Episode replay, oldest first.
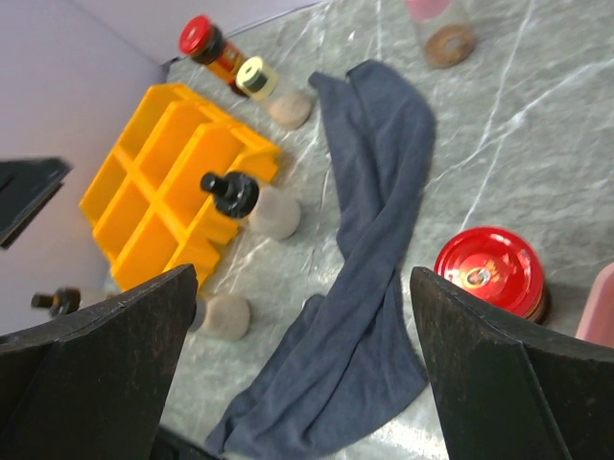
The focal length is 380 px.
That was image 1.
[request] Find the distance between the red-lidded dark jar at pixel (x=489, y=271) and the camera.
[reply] 24.1 cm.
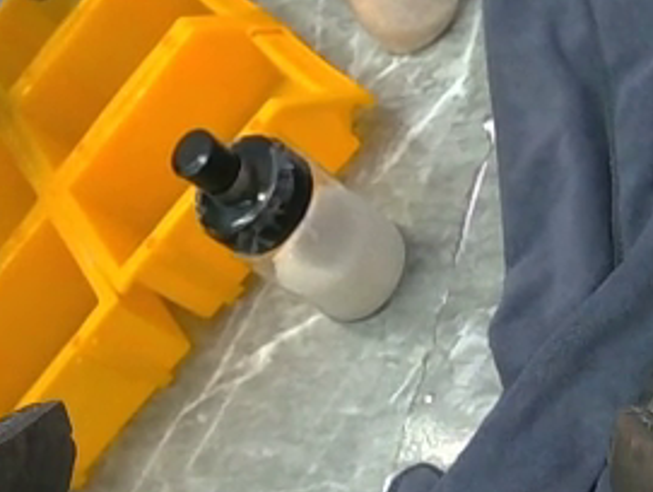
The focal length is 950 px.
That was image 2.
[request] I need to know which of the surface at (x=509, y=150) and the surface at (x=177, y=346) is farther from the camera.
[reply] The surface at (x=177, y=346).
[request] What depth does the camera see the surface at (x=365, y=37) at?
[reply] 62.5 cm.
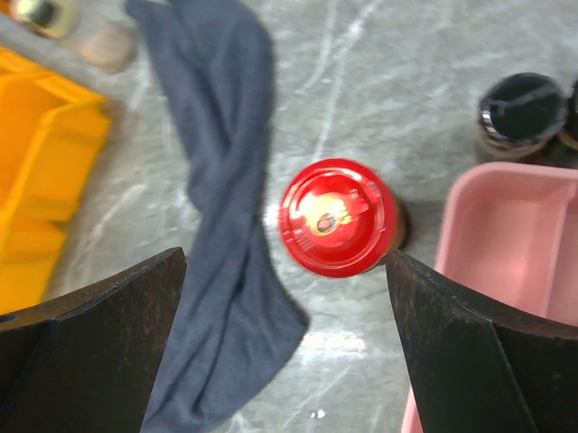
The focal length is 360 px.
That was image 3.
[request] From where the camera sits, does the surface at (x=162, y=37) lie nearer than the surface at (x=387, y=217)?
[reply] No.
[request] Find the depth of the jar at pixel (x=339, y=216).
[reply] 19.0 cm.
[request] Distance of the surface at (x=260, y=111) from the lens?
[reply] 35.6 cm.
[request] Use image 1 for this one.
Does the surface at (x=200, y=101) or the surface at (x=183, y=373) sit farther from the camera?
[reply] The surface at (x=200, y=101).
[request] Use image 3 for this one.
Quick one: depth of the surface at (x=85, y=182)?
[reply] 46.4 cm.
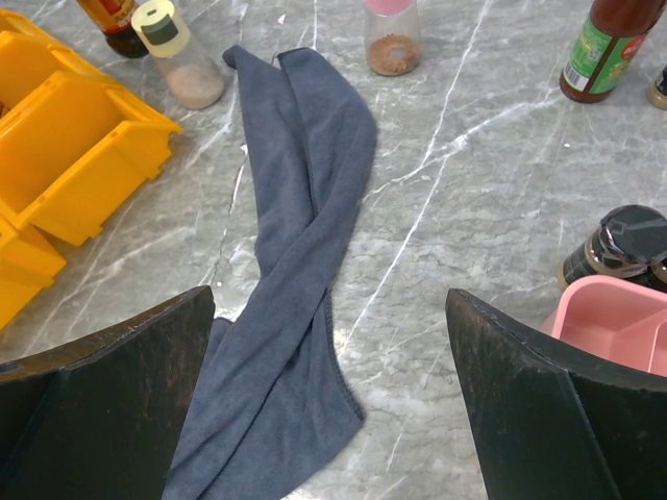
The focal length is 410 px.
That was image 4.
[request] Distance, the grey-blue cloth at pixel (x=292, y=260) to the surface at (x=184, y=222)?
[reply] 14.7 cm.
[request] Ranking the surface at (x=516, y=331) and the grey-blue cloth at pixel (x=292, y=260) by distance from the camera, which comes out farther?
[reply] The grey-blue cloth at pixel (x=292, y=260).
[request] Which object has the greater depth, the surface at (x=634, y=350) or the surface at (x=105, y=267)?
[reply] The surface at (x=105, y=267).
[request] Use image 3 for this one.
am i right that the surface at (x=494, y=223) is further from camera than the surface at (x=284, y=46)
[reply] No.
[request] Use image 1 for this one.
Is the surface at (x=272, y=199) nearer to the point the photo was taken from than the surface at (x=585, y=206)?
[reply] No.
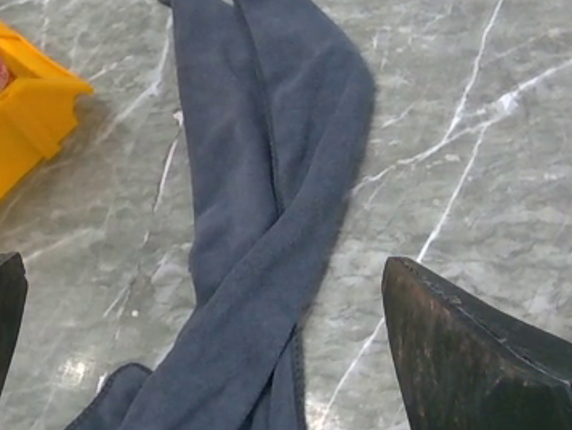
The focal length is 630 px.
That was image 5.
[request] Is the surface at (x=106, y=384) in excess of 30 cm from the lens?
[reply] Yes.
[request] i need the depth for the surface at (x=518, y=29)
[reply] 45.4 cm.
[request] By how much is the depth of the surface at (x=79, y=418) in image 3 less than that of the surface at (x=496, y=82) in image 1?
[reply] 33.8 cm.
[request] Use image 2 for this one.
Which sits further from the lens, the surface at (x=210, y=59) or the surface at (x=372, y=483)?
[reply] The surface at (x=210, y=59).
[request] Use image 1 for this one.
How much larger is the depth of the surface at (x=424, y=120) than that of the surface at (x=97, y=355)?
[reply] 35.8 cm.
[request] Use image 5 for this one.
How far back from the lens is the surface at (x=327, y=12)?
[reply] 49.9 cm.
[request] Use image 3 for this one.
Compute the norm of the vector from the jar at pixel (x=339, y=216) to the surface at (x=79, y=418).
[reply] 13.9 cm.
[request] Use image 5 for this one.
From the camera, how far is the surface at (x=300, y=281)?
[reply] 38.3 cm.
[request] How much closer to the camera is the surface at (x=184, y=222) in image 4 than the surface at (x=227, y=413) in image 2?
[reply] 12.3 cm.
